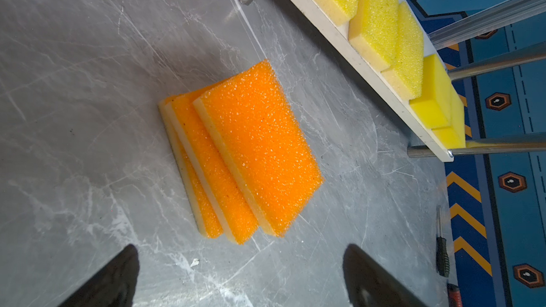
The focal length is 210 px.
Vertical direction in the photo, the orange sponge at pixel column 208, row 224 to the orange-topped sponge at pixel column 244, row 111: up.
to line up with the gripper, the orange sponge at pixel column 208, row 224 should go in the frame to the right.
